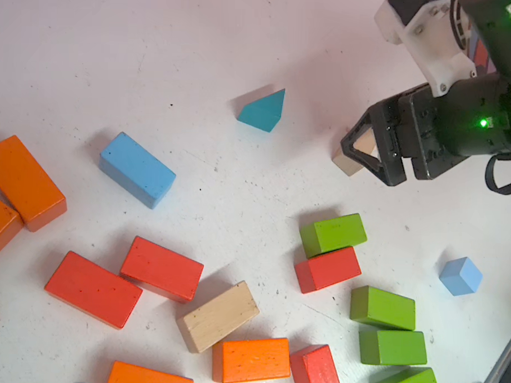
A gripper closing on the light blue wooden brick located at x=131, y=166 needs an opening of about 35 mm.
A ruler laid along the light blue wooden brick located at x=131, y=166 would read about 60 mm.
